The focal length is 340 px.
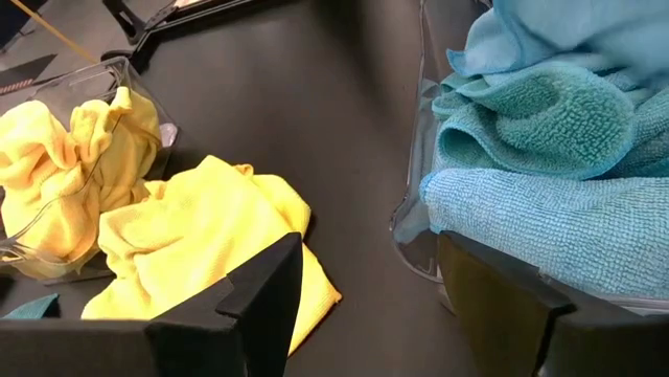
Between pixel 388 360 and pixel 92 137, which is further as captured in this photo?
pixel 92 137

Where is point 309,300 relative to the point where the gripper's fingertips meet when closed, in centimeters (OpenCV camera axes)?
(-3.1, 6.5, 15.3)

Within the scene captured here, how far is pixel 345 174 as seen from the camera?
33.8 centimetres

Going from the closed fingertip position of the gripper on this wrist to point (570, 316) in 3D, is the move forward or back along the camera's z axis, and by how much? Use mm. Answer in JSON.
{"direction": "back", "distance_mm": 53}

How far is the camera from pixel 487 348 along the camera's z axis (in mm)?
78

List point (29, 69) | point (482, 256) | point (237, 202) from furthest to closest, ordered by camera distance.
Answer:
point (29, 69) → point (237, 202) → point (482, 256)

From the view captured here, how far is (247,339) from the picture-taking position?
63 mm

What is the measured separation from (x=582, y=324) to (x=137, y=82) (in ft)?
1.644

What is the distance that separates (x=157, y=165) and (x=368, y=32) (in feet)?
1.095

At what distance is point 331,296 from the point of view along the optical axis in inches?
10.41

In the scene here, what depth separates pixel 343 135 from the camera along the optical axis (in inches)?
14.55

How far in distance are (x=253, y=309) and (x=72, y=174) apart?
1.090 feet

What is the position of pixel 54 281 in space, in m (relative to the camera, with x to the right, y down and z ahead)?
(-0.319, 0.101, 0.378)

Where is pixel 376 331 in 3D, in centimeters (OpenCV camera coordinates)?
(2.9, 10.2, 24.7)

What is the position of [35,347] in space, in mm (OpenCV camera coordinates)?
(-31, 16, 35)

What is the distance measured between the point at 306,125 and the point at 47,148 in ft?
0.809

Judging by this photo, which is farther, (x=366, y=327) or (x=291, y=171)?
(x=291, y=171)

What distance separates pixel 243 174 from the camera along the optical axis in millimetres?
354

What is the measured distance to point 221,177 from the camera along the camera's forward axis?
34.0 cm

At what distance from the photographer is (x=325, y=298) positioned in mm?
262

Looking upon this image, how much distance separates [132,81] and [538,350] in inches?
19.00

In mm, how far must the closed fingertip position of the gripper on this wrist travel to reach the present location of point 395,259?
172

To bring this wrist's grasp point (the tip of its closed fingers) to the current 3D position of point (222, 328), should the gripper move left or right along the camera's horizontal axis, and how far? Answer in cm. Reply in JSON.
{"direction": "left", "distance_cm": 2.8}

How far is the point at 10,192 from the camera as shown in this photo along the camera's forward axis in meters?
0.337

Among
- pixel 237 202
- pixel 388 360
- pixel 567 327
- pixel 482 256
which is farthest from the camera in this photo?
pixel 237 202

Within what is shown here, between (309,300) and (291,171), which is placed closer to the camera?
(309,300)

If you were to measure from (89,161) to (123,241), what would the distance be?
9.4cm
